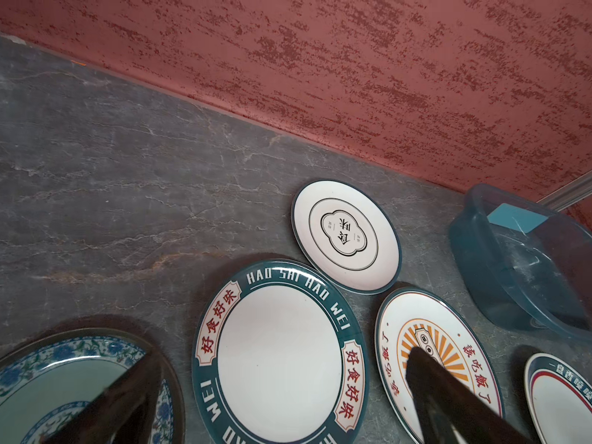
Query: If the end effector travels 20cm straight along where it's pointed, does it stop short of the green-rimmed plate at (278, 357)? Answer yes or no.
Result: no
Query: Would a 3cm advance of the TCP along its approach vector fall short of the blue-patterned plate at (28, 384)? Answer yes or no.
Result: yes
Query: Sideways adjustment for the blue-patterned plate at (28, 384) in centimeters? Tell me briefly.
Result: I'd say 18.5cm to the left.
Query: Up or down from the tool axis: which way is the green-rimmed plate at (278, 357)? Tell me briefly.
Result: Go down.
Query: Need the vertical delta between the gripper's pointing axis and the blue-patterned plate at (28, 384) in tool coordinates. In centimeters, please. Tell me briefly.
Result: Looks like 9.3cm down.
